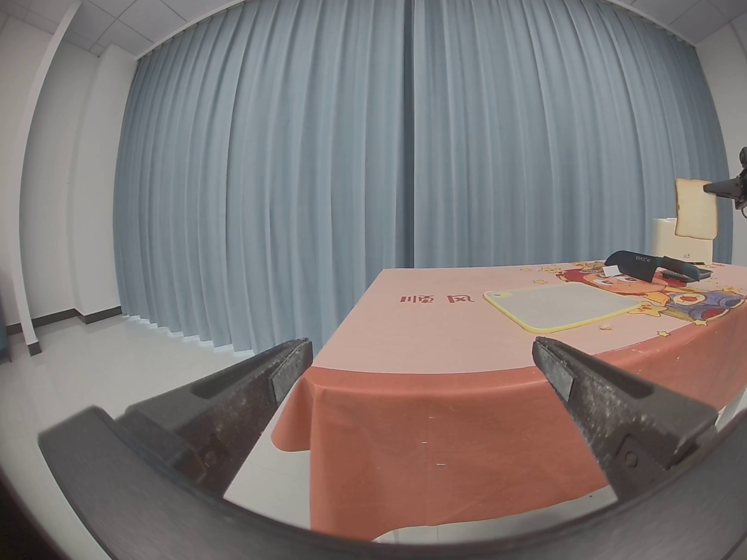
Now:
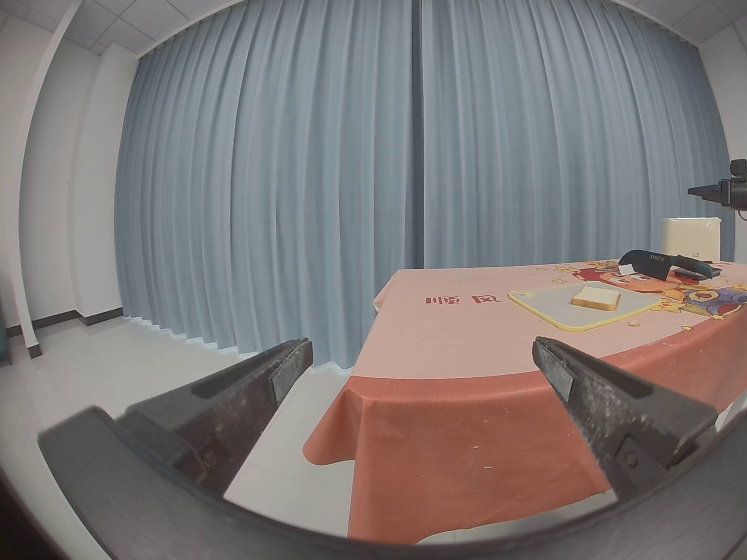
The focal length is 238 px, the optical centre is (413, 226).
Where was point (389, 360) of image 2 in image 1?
[350, 354]
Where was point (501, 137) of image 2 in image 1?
[492, 137]
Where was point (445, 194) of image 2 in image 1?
[435, 194]
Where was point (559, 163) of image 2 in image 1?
[550, 163]
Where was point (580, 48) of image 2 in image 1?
[573, 48]
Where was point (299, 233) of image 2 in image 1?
[292, 233]
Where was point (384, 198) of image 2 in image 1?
[375, 199]
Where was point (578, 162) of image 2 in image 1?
[570, 162]
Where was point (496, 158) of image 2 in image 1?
[487, 158]
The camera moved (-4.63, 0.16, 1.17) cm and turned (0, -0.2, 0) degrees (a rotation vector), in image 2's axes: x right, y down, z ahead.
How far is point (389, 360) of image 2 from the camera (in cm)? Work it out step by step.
In image 1: (350, 354)
Lens distortion: too large to triangulate
Depth by eye ≈ 24.0 cm
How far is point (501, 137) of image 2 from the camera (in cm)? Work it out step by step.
In image 1: (492, 137)
Lens distortion: small
Corrected for the turn = (492, 137) rotated by (0, 0.2, 0) degrees = (493, 137)
Parallax in x = 493 − 501 = -8 px, too small to triangulate
Depth by eye ≈ 124.8 cm
